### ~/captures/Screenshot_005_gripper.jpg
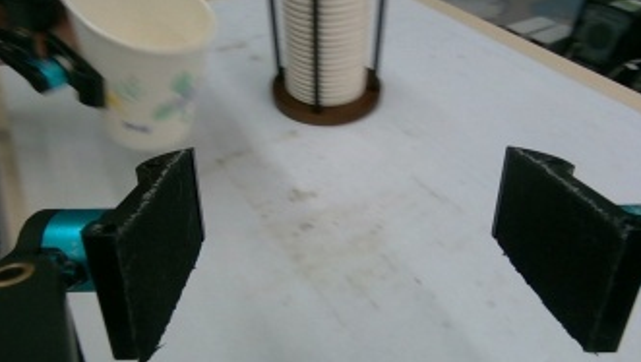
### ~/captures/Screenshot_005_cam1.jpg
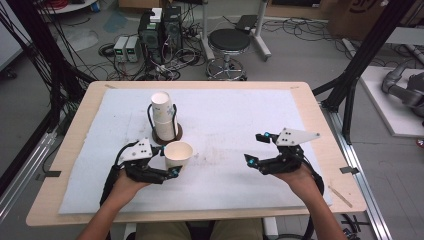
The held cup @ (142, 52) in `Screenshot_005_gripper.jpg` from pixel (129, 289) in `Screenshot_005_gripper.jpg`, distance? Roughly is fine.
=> Roughly 18 cm in a straight line.
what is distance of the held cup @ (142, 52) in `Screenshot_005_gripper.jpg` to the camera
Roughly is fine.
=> I'd estimate 22 cm.
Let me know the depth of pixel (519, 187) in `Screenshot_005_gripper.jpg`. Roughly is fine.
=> About 10 cm from the camera.
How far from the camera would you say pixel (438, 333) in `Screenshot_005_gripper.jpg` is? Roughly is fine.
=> Roughly 24 cm.
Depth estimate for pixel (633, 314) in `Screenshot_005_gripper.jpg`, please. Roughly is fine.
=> Roughly 25 cm.
